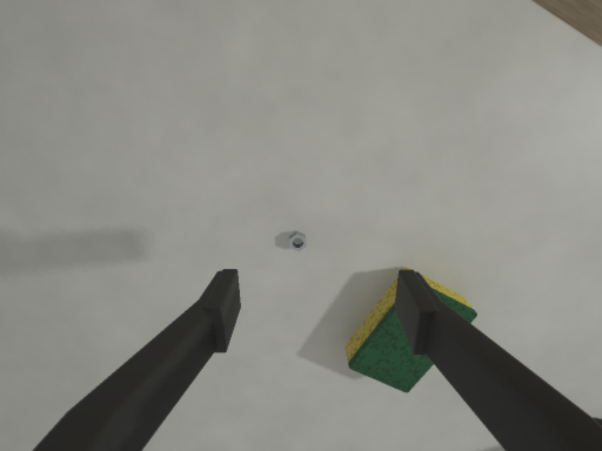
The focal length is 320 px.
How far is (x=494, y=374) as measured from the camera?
0.328ft

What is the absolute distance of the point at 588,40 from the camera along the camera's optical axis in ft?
0.681

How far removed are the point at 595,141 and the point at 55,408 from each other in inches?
20.48

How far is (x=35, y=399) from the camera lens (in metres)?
0.312

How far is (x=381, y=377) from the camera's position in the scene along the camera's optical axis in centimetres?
27.4

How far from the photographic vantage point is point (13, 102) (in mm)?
215

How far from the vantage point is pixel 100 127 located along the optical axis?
22.2 cm

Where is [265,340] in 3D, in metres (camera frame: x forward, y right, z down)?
(0.290, -0.032, 0.104)

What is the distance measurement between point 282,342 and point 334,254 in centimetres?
9.9

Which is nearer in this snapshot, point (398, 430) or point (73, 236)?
point (73, 236)

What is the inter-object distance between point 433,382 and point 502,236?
0.517 feet

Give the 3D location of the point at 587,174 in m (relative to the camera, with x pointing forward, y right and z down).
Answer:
(0.240, 0.214, -0.038)

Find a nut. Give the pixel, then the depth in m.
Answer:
(298, 236), 0.247 m

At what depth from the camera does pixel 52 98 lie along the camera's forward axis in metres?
0.214

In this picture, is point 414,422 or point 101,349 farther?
point 414,422

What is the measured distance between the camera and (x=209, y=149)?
228mm

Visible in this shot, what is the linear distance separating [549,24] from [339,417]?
0.367m

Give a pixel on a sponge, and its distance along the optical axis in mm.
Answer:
[388,343], 261 mm

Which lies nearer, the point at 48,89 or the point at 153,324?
the point at 48,89
